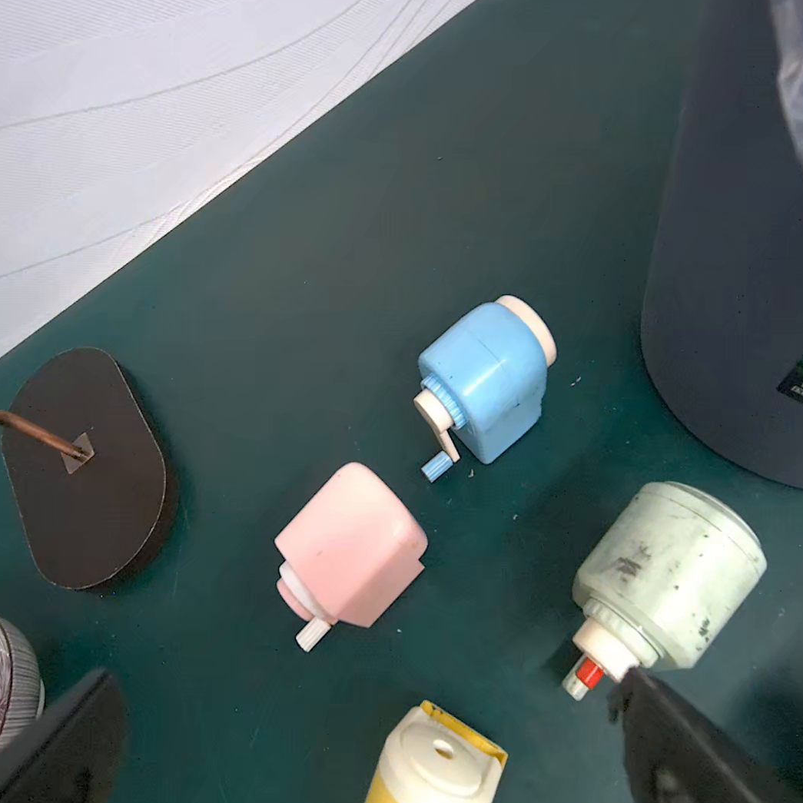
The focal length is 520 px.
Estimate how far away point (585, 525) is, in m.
0.310
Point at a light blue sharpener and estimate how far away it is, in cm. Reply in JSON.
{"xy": [487, 383], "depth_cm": 28.1}
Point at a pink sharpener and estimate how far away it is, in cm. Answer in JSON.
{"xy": [353, 540], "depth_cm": 26.4}
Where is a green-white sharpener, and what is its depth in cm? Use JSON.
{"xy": [671, 575], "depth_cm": 21.0}
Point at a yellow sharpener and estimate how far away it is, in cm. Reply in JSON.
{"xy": [429, 798], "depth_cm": 19.8}
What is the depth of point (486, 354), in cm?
28.2
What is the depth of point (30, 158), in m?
0.436
